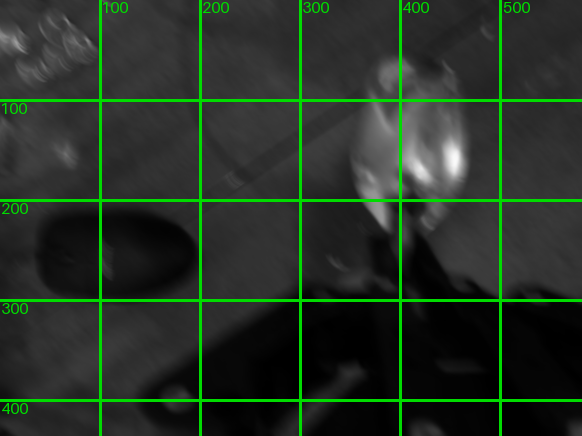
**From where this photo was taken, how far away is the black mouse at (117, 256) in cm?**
Around 29.2 centimetres

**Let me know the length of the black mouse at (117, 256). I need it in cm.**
Around 10.6 centimetres

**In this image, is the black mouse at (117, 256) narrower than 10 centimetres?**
Yes

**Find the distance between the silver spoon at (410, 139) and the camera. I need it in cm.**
Around 15.5 centimetres

